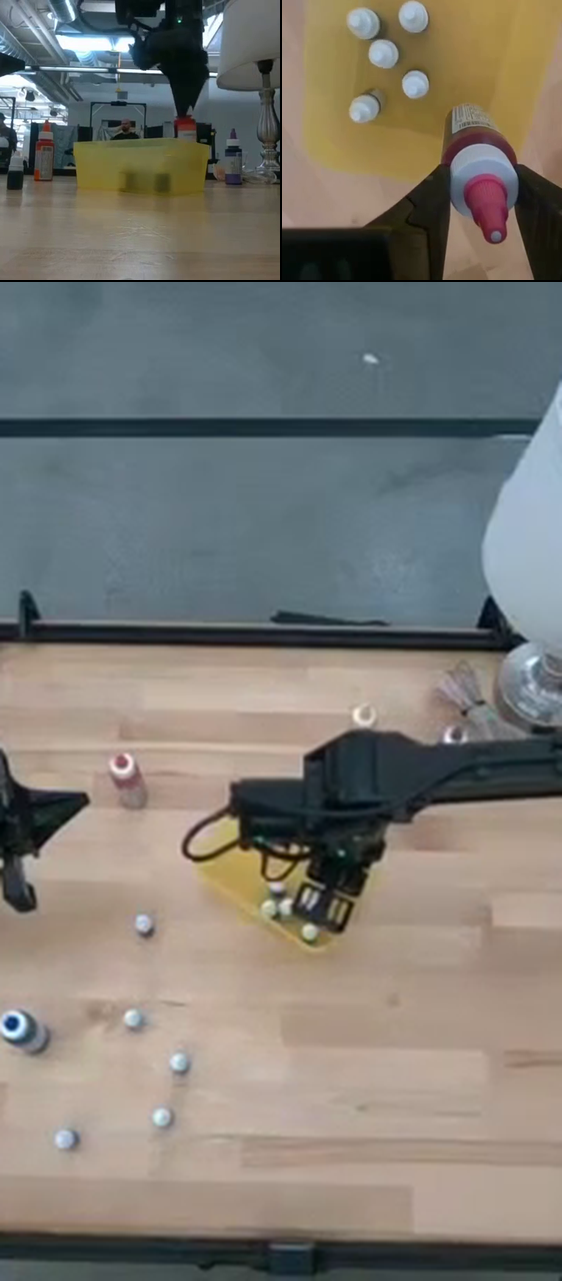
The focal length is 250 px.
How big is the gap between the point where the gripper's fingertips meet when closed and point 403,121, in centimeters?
11.6

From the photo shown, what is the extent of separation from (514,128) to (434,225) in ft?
0.53

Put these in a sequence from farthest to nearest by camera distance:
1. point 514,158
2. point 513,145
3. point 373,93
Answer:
1. point 513,145
2. point 373,93
3. point 514,158

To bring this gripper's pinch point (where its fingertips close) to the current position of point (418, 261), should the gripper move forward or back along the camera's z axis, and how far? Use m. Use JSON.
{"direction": "back", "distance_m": 0.051}

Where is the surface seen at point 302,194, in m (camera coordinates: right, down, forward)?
(-0.104, 0.048, 0.237)

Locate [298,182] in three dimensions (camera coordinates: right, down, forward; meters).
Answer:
(-0.106, 0.037, 0.233)

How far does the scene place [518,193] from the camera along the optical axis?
0.299 feet

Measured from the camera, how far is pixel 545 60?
0.612 feet

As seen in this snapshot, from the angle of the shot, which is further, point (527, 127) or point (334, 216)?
point (334, 216)

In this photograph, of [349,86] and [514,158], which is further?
[349,86]

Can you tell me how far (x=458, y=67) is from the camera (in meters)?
0.19

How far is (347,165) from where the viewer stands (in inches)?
8.89

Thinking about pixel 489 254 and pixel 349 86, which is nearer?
pixel 349 86

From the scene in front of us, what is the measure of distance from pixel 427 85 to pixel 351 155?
96 millimetres

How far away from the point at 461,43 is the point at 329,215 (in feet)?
0.63

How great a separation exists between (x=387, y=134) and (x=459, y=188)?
0.447 ft

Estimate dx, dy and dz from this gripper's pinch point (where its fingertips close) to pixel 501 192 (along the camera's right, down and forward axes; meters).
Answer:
(0.000, -0.002, -0.027)

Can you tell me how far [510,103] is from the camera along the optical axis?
0.20 m

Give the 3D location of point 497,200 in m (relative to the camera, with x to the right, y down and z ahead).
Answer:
(0.023, 0.019, 0.076)

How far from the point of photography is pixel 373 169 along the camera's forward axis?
0.742ft

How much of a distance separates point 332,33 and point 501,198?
17.2cm

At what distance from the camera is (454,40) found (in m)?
0.19

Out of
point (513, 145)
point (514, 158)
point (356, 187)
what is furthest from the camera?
point (356, 187)

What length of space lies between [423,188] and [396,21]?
0.473ft

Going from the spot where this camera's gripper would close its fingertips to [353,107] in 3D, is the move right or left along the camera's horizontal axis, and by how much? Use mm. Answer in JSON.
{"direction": "left", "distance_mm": 68}

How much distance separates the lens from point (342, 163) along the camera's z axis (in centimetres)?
22.5

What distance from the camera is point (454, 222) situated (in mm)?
243
